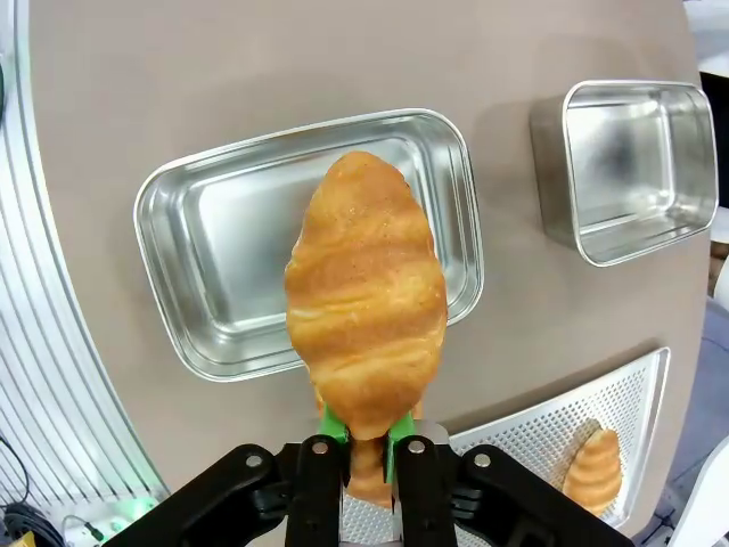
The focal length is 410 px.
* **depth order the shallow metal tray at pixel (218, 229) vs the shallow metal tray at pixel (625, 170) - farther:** the shallow metal tray at pixel (625, 170)
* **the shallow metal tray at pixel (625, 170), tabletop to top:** 6 cm
